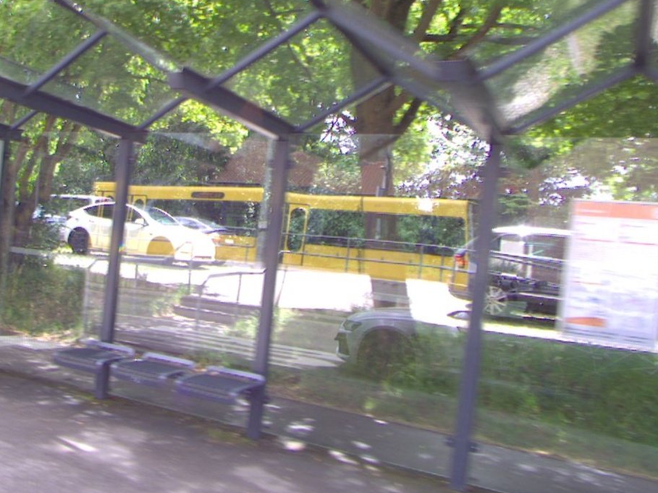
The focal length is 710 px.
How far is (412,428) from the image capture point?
6.91m

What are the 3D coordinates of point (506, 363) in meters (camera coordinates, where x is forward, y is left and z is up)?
(8.84, -2.00, -1.31)

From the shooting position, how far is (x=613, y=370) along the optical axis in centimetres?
869

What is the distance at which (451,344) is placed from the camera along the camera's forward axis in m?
9.23

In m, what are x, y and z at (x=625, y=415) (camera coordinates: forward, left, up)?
(8.02, -2.96, -1.68)

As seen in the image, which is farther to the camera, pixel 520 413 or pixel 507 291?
pixel 507 291

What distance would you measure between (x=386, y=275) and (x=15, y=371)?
4.48 metres

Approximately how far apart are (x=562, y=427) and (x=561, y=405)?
2.31 ft

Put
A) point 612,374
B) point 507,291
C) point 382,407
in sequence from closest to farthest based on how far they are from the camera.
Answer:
1. point 382,407
2. point 612,374
3. point 507,291

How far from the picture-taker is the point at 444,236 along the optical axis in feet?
96.5

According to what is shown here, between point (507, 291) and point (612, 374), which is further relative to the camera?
point (507, 291)

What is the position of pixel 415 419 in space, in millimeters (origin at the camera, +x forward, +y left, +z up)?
(7192, -799, -1627)

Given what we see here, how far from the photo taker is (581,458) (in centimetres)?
664

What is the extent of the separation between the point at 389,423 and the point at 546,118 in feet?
10.8

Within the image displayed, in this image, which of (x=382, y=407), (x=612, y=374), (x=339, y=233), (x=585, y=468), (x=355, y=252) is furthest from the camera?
(x=355, y=252)

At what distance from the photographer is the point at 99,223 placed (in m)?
19.6

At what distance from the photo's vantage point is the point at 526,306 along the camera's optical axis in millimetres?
13598

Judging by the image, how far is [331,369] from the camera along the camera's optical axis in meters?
8.34

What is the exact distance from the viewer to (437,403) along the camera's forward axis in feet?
25.3

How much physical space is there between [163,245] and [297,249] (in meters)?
10.6

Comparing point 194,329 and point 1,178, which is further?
point 194,329

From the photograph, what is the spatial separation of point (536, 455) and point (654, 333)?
2291 mm

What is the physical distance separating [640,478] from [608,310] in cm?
226
